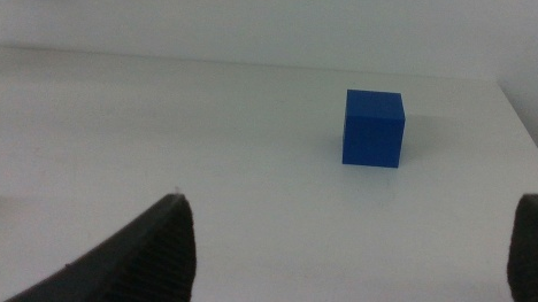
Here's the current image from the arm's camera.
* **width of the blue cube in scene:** 5cm
